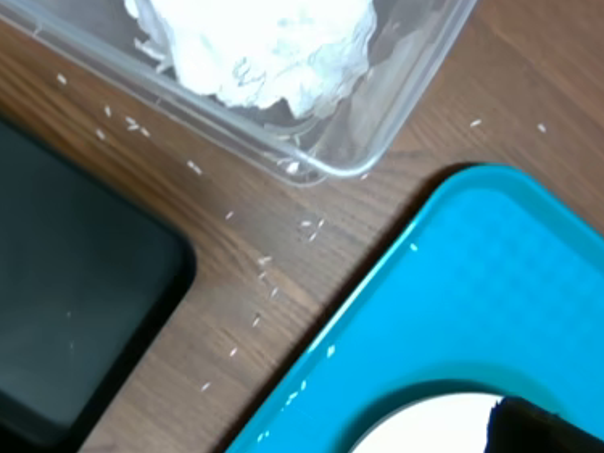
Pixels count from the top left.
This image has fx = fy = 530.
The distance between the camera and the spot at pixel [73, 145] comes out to 317 millimetres.
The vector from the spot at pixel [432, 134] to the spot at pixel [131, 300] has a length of 226 millimetres.
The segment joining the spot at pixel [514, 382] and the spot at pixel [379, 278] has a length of 125 millimetres.
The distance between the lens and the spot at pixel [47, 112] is 312 millimetres.
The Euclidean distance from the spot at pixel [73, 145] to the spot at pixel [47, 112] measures 26 millimetres.
